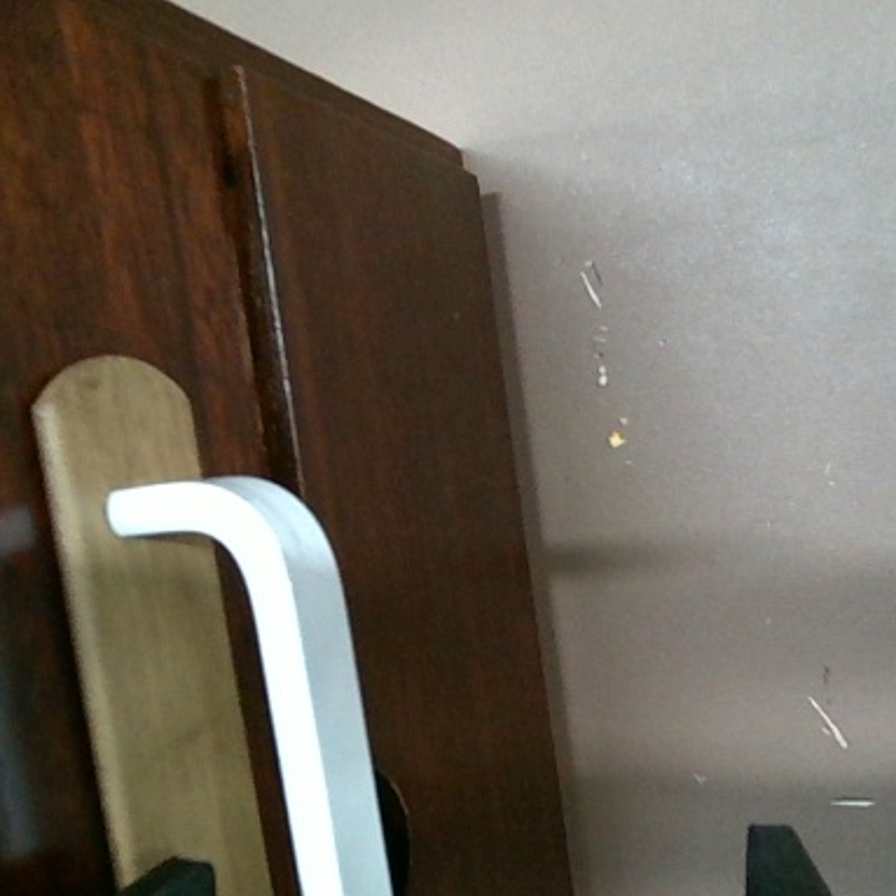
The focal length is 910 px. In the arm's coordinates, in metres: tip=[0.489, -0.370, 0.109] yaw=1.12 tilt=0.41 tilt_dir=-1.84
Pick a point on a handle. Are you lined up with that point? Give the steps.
Handle: pixel (279, 546)
Going straight down, the gripper lands at: (481, 846)
Offset right in the picture ≈ -0.013 m
Offset up in the picture ≈ 0.061 m
Picture right, in the arm's axes = (cos(yaw), sin(yaw)) = (cos(1.12), sin(1.12)) = (0.436, 0.900)
Picture up, in the arm's axes = (-sin(yaw), cos(yaw)) = (-0.900, 0.436)
Move = offset right * picture right + offset up * picture up = -0.013 * (0.436, 0.900) + 0.061 * (-0.900, 0.436) = (-0.061, 0.015) m
Target = tip + move = (0.489, -0.370) + (-0.061, 0.015) = (0.428, -0.355) m
Distance to move = sqrt((-0.061)^2 + 0.015^2) = 0.063 m
Lined up (within 0.02 m)? 0.063 >= 0.02, so no
